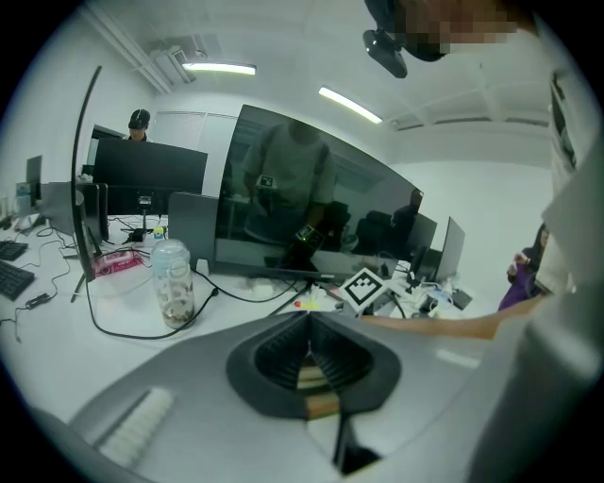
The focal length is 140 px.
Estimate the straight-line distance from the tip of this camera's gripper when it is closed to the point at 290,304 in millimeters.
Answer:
329

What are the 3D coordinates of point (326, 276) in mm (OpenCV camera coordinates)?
(62, 107, 413)

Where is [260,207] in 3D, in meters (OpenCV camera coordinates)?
(-0.095, -0.074, 0.294)

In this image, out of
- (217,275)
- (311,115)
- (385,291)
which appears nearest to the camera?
(385,291)

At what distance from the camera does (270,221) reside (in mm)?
311

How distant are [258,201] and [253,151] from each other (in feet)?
0.342

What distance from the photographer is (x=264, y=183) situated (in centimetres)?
27.9

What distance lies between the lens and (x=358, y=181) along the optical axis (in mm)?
341

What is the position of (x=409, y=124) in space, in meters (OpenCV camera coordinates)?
(2.571, -2.879, 2.445)

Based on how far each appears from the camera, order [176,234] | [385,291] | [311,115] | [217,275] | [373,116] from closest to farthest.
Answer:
[385,291]
[176,234]
[217,275]
[373,116]
[311,115]

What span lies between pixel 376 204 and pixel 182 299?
519 mm

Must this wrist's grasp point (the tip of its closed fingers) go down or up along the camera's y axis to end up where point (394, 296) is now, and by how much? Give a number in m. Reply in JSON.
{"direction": "down", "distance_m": 0.046}

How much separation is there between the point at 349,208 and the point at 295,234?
15.7cm

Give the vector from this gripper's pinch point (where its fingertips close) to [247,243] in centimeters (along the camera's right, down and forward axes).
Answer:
(-14.0, -4.7, 20.4)

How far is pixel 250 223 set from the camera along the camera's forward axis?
29.9 cm

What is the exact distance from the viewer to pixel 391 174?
1.201 ft

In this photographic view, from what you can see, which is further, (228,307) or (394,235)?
(394,235)

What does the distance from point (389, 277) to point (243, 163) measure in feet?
2.057

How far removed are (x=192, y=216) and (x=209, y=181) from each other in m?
2.575

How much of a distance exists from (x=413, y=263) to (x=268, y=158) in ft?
3.280

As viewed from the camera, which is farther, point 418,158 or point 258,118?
point 418,158

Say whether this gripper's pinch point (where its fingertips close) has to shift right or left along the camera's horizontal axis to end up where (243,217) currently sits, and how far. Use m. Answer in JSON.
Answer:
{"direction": "left", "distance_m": 0.142}

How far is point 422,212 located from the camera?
222.4cm

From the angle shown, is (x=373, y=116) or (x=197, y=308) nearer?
(x=197, y=308)

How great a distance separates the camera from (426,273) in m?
0.812

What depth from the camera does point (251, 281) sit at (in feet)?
1.429

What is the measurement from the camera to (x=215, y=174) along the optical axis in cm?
223.1
